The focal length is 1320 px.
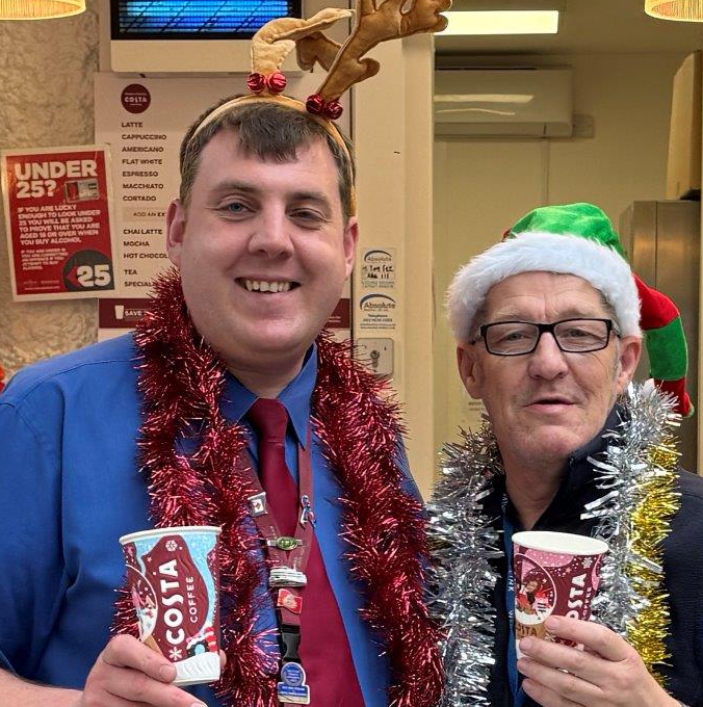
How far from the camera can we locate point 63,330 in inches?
149

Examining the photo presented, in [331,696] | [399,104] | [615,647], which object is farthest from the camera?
[399,104]

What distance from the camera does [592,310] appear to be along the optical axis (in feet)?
5.88

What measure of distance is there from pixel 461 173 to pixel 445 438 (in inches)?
70.1

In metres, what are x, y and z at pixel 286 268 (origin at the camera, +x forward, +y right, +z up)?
(1.68, -0.08, 0.11)

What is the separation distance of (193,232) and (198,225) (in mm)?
13

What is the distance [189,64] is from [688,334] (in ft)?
8.45

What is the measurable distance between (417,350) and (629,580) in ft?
7.18

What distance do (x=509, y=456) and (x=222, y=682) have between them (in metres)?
0.53

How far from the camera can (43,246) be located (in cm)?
375

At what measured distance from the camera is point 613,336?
1.80 m

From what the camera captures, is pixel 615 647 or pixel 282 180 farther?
pixel 282 180

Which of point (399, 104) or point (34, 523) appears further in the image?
point (399, 104)

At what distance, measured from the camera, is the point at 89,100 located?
3.80 meters

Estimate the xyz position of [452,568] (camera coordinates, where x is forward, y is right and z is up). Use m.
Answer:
(1.83, 0.14, -0.30)

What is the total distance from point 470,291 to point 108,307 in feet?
6.80

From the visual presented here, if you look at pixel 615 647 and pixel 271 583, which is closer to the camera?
pixel 615 647

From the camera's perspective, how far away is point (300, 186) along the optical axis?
67.1 inches

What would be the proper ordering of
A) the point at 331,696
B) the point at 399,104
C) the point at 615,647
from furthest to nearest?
the point at 399,104, the point at 331,696, the point at 615,647

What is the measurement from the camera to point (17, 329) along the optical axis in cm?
377

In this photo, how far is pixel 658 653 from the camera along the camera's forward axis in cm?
162

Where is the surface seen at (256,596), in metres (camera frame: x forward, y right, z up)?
(1.61, -0.12, -0.30)

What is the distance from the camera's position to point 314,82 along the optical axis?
3.76m
